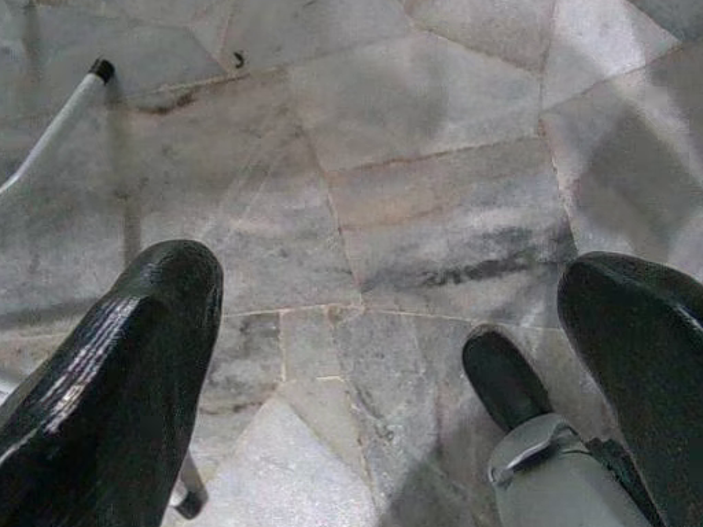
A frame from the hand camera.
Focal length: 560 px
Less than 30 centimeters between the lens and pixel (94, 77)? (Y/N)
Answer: N.
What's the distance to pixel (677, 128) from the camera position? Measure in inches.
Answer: 24.9 inches.
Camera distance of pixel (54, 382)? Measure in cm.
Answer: 6.1 centimeters.
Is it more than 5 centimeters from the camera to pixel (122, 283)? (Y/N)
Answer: Y.
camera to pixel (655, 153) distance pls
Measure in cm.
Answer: 63.6 centimeters.
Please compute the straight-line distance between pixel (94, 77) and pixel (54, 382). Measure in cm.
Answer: 80.2 centimeters.
